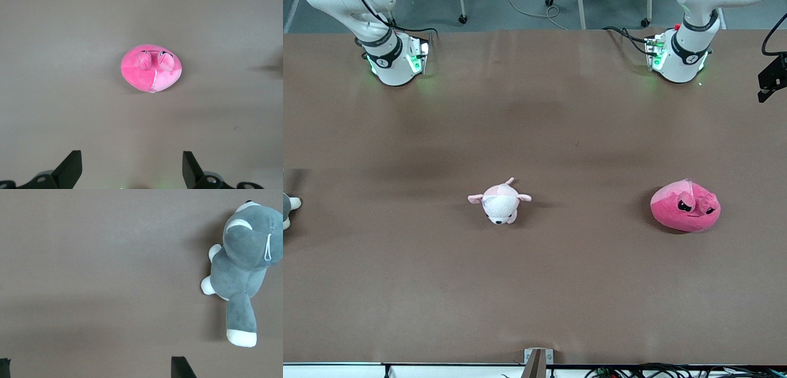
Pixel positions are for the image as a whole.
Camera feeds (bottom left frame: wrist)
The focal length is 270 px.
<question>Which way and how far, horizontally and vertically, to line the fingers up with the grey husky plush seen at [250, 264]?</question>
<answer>Move 0.269 m to the right and 0.018 m up.</answer>
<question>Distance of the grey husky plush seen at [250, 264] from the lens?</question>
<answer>It's roughly 0.488 m from the lens.</answer>
